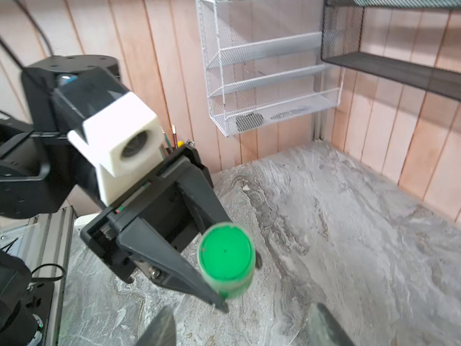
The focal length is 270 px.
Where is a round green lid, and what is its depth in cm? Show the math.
Position in the image: (227, 251)
Endpoints: (198, 252), (253, 252)
Size in the image = 253 - 198 = 55 px
Actual size ~ 3.1 cm
Distance from the camera = focal length * actual size / size in the image = 270 * 3.1 / 55 = 15.2 cm
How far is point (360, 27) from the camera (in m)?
0.602
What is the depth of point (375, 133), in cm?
69.5
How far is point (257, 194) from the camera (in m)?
0.655
